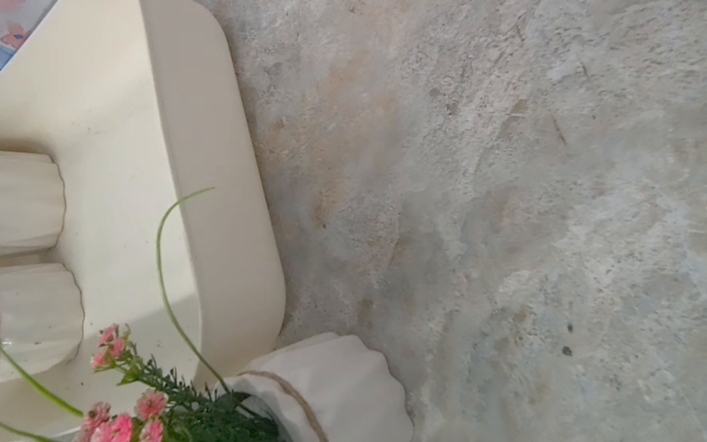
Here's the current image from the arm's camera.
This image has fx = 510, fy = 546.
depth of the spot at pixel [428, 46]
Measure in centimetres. 27.8 cm
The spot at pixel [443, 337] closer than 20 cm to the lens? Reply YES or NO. NO
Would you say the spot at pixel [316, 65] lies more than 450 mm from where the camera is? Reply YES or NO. NO
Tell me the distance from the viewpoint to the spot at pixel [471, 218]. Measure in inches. 10.6 in
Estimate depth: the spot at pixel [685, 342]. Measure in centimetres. 21.7 cm
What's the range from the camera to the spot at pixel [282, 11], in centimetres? 33.9 cm
